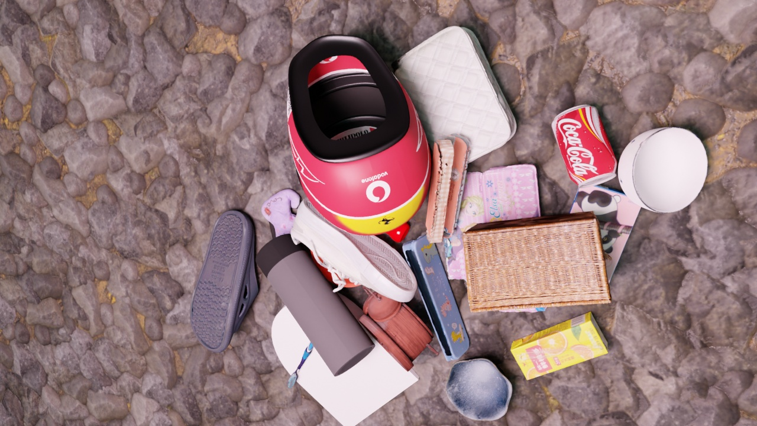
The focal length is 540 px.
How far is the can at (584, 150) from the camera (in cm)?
75.8
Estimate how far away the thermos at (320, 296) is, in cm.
91.3
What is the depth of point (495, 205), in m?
0.843
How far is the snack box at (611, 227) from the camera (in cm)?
80.2
